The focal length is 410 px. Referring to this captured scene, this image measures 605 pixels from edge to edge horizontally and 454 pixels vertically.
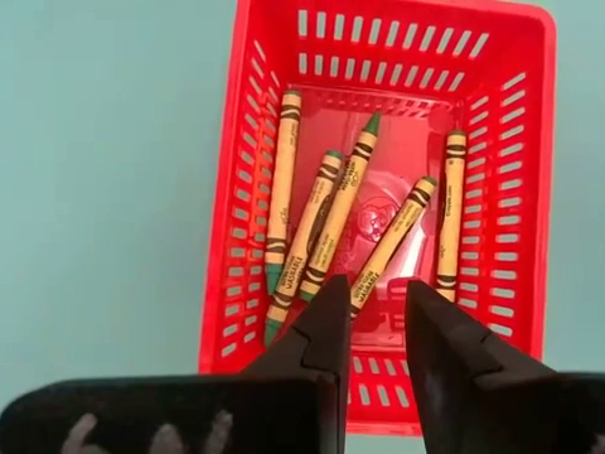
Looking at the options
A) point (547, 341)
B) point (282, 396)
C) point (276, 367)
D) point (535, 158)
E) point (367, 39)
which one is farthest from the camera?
point (547, 341)

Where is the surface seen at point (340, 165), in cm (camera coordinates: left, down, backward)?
(-1.8, -2.8, -18.9)

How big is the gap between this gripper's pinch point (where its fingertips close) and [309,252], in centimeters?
7.8

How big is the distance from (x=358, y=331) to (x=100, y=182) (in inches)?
5.38

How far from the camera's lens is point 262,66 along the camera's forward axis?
0.528ft

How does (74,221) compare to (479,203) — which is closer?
(479,203)

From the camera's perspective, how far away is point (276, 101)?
0.186 meters

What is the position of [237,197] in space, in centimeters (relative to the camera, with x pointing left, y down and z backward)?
(2.2, -1.0, -14.7)

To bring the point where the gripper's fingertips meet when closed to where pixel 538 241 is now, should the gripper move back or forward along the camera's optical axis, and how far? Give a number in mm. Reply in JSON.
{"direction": "forward", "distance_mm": 26}

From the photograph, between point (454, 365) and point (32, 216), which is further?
point (32, 216)

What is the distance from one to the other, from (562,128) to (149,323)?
220 millimetres

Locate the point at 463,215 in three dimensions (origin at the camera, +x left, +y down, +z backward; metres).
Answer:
(-0.075, -0.006, -0.184)

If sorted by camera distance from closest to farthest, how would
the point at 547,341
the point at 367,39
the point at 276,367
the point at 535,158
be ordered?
the point at 276,367 → the point at 535,158 → the point at 367,39 → the point at 547,341

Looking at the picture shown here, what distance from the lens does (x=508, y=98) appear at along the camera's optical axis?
0.523 feet

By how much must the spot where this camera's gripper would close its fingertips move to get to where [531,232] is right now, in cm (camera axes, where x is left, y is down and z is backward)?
(-5.9, -1.7, -2.9)

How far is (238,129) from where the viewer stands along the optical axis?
0.143 meters

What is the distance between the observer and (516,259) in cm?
14.5

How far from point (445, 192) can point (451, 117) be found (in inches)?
1.45

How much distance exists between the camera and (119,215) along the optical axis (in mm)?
195

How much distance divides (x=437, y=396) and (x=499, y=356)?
0.021m

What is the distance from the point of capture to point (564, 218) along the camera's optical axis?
191mm

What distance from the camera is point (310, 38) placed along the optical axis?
16.6 centimetres

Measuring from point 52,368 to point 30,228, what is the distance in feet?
0.206

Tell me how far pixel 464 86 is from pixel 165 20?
0.145 meters

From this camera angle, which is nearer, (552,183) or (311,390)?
(311,390)

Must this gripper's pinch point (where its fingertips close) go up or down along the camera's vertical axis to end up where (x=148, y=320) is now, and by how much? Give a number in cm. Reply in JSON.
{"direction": "down", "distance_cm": 2.3}

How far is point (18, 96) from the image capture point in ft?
0.659
